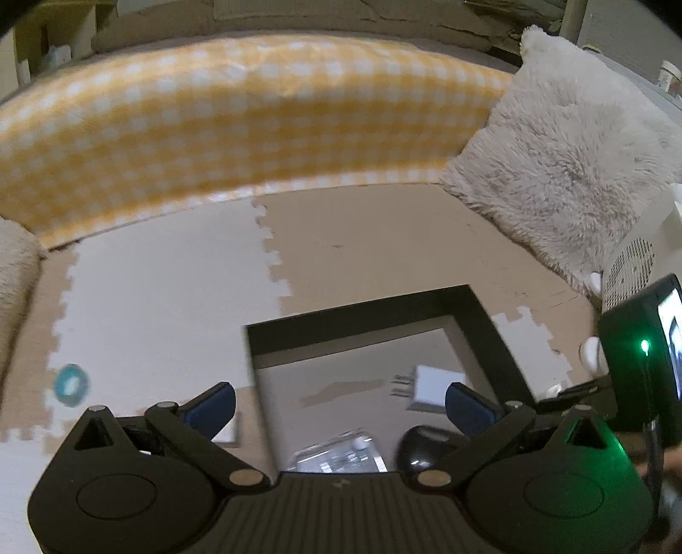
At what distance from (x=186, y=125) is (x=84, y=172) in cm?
15.2

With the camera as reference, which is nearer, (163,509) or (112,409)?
(163,509)

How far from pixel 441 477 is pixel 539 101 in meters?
0.505

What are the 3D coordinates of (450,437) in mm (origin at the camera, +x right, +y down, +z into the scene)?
(87, 100, 227)

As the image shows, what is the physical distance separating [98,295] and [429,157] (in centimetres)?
52.6

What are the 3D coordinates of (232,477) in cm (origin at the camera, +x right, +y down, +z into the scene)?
(-2.4, 3.7, 6.0)

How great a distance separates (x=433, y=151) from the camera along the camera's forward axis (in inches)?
18.10

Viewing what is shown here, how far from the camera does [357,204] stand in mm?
439

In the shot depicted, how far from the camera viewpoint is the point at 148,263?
13.22 inches

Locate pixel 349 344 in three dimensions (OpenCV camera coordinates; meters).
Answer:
(0.009, 0.031, 0.285)

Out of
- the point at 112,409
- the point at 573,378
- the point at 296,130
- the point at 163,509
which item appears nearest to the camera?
the point at 163,509

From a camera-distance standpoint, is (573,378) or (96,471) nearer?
(96,471)

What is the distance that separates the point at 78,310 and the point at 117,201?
16.8cm

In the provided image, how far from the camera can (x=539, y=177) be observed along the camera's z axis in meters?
0.355

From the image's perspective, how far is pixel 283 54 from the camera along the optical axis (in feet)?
0.888

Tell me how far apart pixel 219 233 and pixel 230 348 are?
17.0 cm

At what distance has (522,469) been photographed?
5.6 centimetres

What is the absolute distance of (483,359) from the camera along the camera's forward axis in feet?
0.857

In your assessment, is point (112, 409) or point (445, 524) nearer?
point (445, 524)

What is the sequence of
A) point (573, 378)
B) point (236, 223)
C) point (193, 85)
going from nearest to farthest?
point (193, 85), point (573, 378), point (236, 223)

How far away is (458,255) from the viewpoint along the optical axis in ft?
1.304

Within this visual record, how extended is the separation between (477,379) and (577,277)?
0.279 m

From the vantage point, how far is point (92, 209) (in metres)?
0.337
